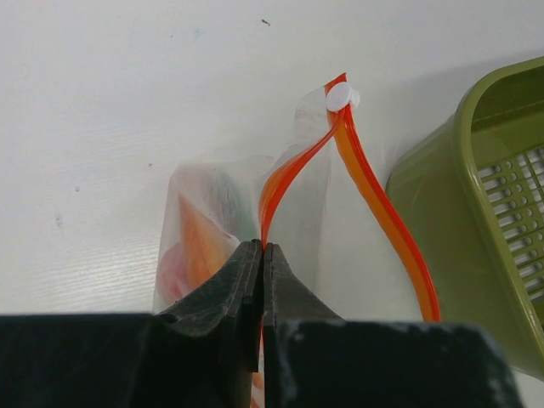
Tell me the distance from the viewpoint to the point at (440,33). 0.499 meters
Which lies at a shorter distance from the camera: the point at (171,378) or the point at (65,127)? The point at (171,378)
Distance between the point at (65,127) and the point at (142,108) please 0.079 meters
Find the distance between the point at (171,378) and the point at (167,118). 0.393 meters
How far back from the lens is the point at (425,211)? 0.370 meters
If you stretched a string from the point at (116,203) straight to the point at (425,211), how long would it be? 0.314 meters
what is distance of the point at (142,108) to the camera 0.402 meters
